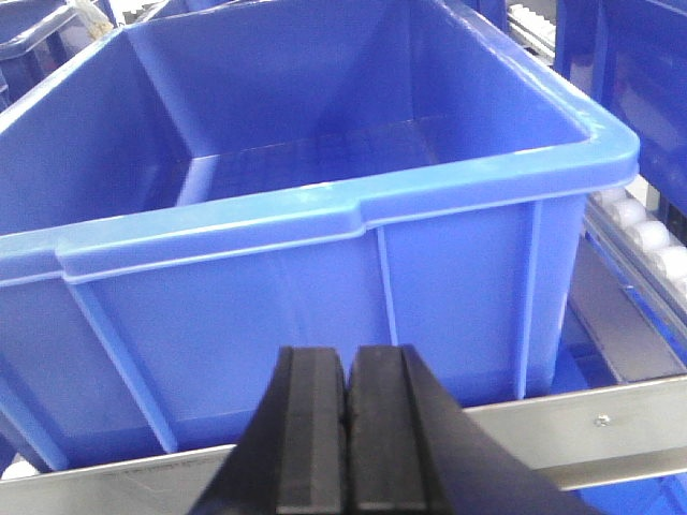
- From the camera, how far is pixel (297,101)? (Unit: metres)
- The camera is 0.632 m from pixel (297,101).
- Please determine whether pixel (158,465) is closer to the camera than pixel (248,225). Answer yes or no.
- No
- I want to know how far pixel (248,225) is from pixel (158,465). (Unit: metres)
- My estimate is 0.159 m.
